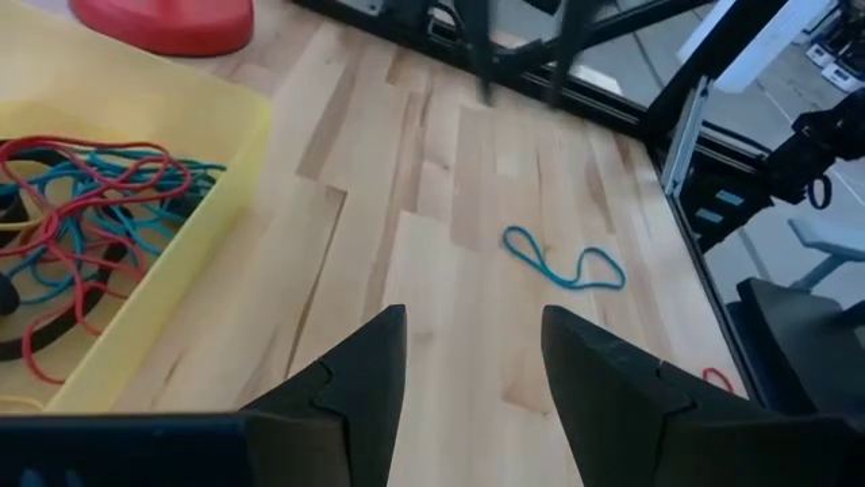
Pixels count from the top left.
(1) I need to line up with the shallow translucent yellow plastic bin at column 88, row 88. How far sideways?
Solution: left: 9.7 inches
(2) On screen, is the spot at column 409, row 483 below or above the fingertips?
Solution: below
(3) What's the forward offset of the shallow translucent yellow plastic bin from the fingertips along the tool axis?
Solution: 8.4 inches
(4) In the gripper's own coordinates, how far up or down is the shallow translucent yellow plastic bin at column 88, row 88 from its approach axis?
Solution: up: 2.2 inches
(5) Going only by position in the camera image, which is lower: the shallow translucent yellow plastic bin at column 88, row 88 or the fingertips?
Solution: the fingertips
